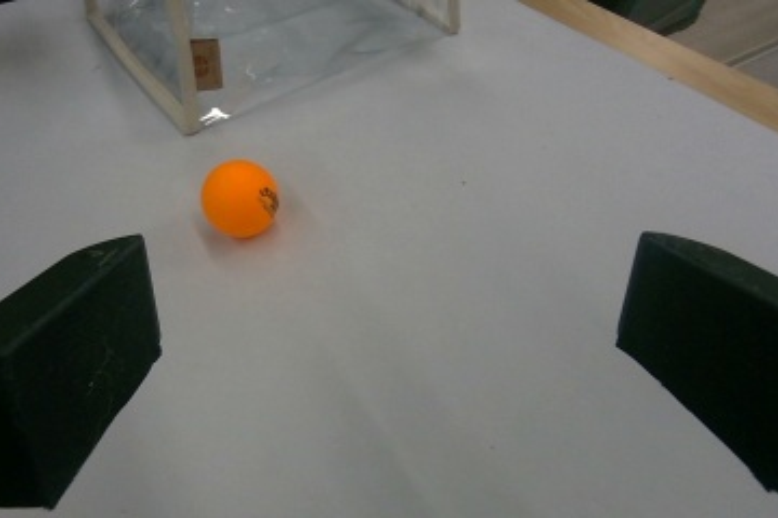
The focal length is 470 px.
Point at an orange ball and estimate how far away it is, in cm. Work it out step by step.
Location: (238, 188)
Edges: (239, 160), (239, 236)
Apparent size = 236 - 160 = 76 px
True size: about 3.8 cm
Depth = focal length * true size / apparent size = 470 * 3.8 / 76 = 23.5 cm
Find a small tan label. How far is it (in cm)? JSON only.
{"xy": [206, 48], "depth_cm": 28.4}
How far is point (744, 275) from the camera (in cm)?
7.0
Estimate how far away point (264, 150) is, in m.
0.303
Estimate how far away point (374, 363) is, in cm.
21.2
